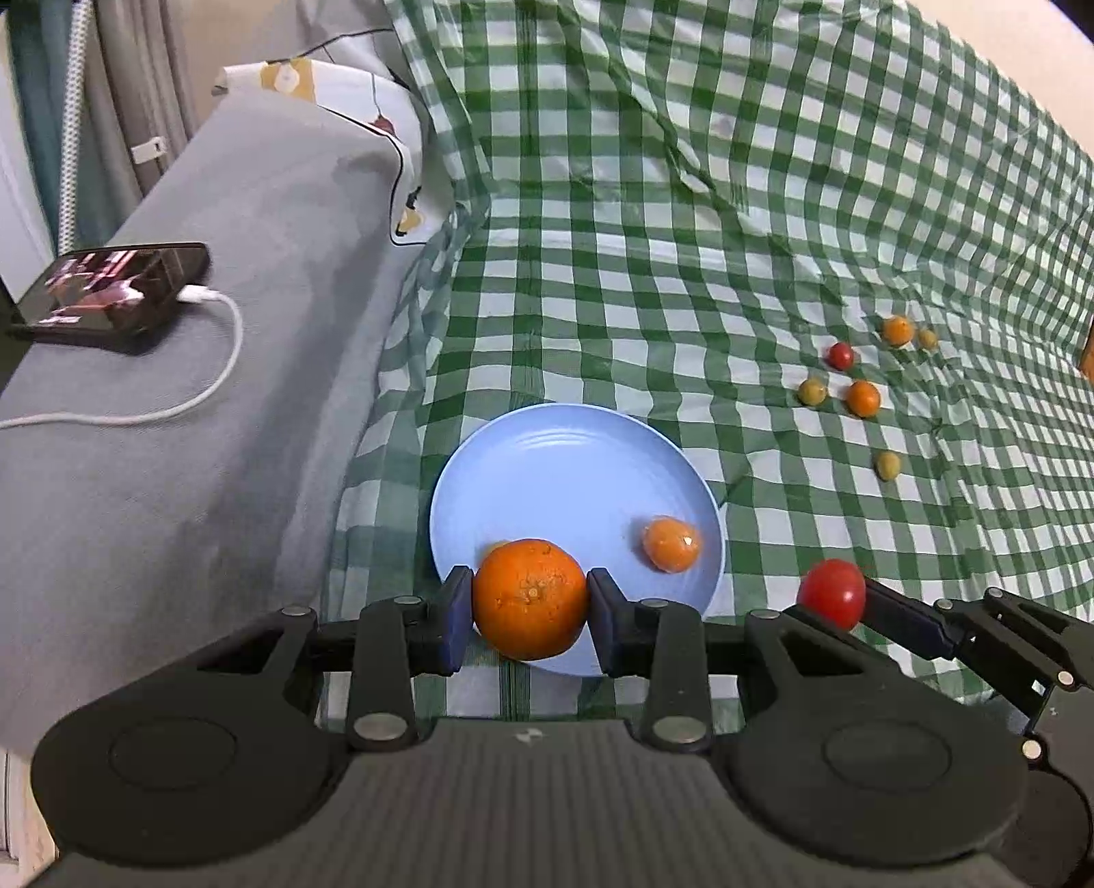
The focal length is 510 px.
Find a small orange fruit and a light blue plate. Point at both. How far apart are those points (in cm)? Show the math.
Small orange fruit: at (530, 599), depth ~ 12.5 cm
Light blue plate: at (575, 476), depth ~ 36.4 cm
Difference across the image ~ 3.8 cm
Depth difference = 36.4 - 12.5 = 23.9 cm
Straight-line distance = sqrt(difference across the image**2 + depth difference**2) = sqrt(3.8**2 + 23.9**2) = 24.2 cm
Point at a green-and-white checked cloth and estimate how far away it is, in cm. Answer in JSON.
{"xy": [692, 192], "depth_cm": 52.4}
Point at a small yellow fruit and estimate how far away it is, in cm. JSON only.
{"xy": [811, 393], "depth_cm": 43.5}
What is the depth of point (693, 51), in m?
0.427
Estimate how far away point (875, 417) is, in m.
0.446
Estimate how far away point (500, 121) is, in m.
0.489
